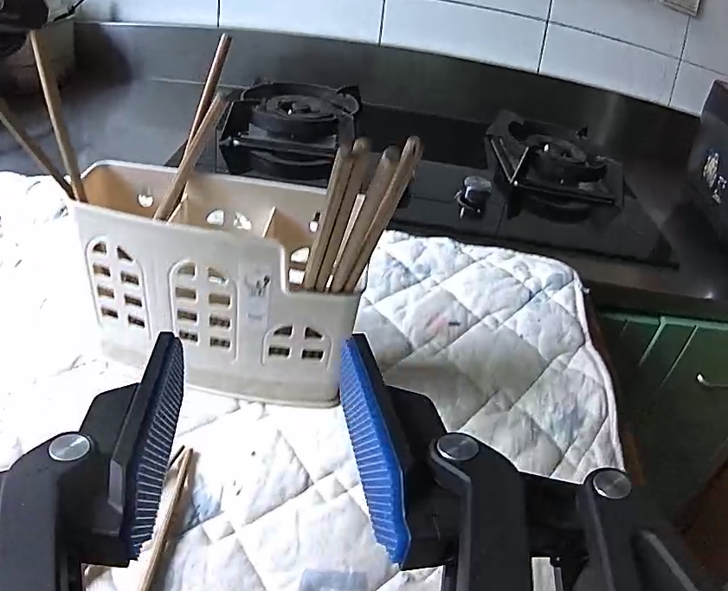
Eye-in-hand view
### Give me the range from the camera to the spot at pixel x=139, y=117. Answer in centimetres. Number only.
81.4

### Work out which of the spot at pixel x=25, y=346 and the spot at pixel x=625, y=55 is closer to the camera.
spot at pixel x=25, y=346

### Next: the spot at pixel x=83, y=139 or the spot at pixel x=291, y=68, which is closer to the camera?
spot at pixel x=83, y=139

